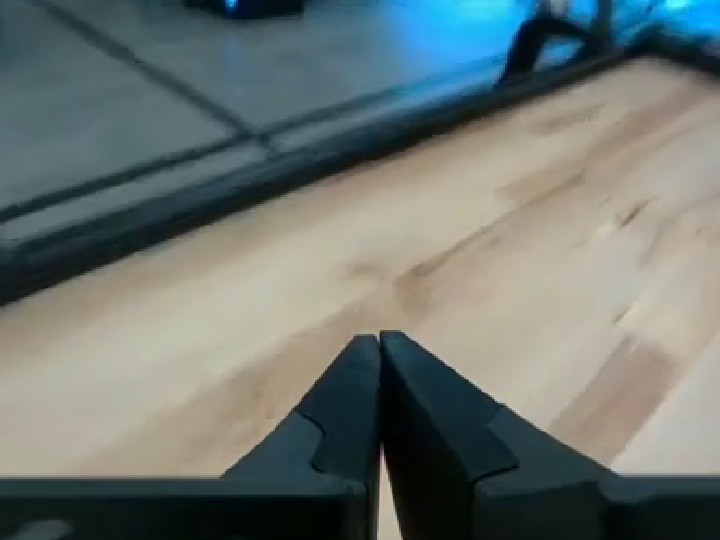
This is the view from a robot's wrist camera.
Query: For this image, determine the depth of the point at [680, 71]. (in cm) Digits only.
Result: 67
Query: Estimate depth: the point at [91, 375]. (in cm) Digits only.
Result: 24
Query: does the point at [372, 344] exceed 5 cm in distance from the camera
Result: Yes.
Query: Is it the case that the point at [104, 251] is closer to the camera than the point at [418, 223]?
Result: Yes.
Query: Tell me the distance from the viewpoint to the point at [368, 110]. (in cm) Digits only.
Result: 252
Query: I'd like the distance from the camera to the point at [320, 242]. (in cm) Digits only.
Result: 34
